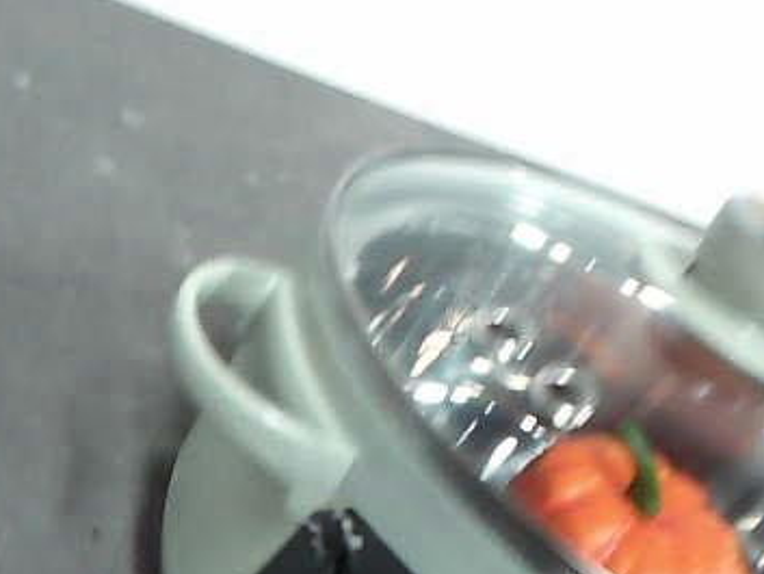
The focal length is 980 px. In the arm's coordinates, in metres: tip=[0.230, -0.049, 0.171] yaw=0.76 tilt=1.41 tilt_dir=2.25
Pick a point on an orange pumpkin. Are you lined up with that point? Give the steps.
Orange pumpkin: pixel (633, 525)
Spot straight below the gripper: below the image
Error right in the image ≈ 0.128 m
Error up in the image ≈ 0.126 m
Image right, in the arm's axes = (cos(yaw), sin(yaw)) = (cos(0.76), sin(0.76)) = (0.725, 0.689)
Image up, in the arm's axes = (-sin(yaw), cos(yaw)) = (-0.689, 0.725)
Move = error right * image right + error up * image up = 0.128 * (0.725, 0.689) + 0.126 * (-0.689, 0.725) = (0.006, 0.180) m
Target = tip + move = (0.230, -0.049) + (0.006, 0.180) = (0.236, 0.131) m
Length of the move = sqrt(0.006^2 + 0.180^2) = 0.180 m
Lined up (within 0.02 m)? 0.180 >= 0.02, so no
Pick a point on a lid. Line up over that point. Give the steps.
Lid: pixel (643, 451)
Spot straight below the gripper: below the image
Error right in the image ≈ 0.131 m
Error up in the image ≈ 0.149 m
Image right, in the arm's axes = (cos(yaw), sin(yaw)) = (cos(0.76), sin(0.76)) = (0.725, 0.689)
Image up, in the arm's axes = (-sin(yaw), cos(yaw)) = (-0.689, 0.725)
Move = error right * image right + error up * image up = 0.131 * (0.725, 0.689) + 0.149 * (-0.689, 0.725) = (-0.008, 0.198) m
Target = tip + move = (0.230, -0.049) + (-0.008, 0.198) = (0.222, 0.149) m
Length of the move = sqrt((-0.008)^2 + 0.198^2) = 0.198 m
Lined up already (within 0.02 m)? 0.198 >= 0.02, so no
